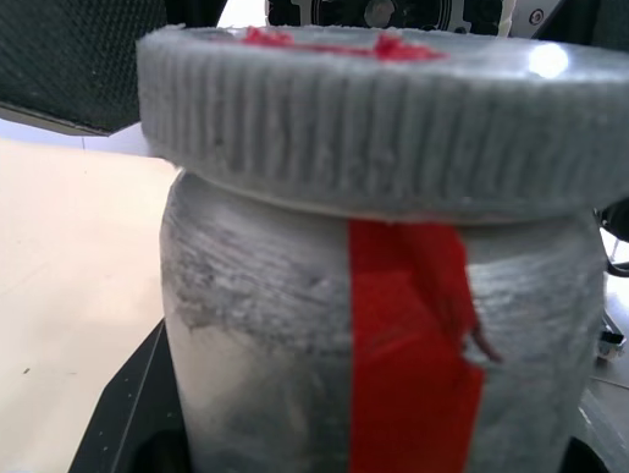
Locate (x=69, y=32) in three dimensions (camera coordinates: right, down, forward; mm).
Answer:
(-34, -28, 66)

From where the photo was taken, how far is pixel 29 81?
6.5 cm

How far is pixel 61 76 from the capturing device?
0.219ft

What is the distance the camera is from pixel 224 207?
5.9 centimetres

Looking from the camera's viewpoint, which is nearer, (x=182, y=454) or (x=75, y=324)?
(x=182, y=454)

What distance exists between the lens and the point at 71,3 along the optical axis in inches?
2.54

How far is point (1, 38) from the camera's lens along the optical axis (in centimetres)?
6.2

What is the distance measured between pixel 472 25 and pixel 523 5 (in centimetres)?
1.2

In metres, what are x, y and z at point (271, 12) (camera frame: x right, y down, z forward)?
(-0.011, -0.058, 0.126)

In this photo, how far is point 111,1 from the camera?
68 mm

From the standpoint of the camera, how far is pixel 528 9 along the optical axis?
108 mm

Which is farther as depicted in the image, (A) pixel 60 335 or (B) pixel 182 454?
(A) pixel 60 335

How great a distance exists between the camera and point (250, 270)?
5.8 centimetres

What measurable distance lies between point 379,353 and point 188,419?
0.026 metres

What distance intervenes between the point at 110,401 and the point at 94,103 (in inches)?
1.73

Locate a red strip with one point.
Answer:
(410, 379)

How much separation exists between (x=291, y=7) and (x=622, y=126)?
3.63 inches
